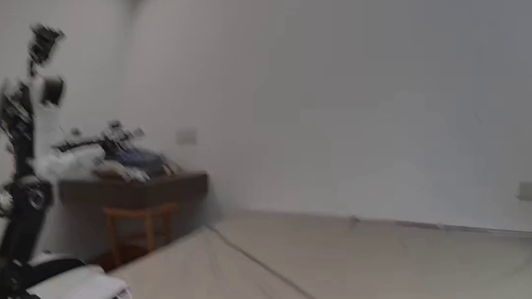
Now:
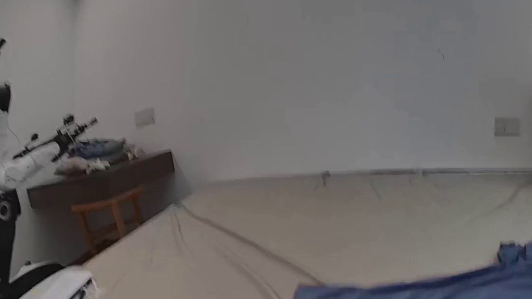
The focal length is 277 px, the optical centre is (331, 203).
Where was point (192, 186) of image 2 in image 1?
[224, 211]
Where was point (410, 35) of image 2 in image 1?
[448, 96]
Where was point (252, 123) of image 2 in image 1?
[290, 160]
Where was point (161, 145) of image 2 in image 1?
[199, 166]
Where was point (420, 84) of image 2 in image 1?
[451, 144]
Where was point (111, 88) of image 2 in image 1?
[157, 101]
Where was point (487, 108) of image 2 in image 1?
[511, 172]
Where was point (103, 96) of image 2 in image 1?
[147, 106]
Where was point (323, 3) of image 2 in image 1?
[371, 55]
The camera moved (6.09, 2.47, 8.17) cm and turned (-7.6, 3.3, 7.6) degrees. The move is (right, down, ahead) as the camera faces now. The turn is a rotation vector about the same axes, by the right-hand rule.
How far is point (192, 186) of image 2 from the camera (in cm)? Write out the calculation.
Same point in image 1: (224, 211)
Lens distortion: too large to triangulate
Estimated depth ≈ 160.7 cm
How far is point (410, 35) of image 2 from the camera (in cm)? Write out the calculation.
Same point in image 1: (448, 96)
Lens distortion: too large to triangulate
Estimated depth ≈ 123.9 cm
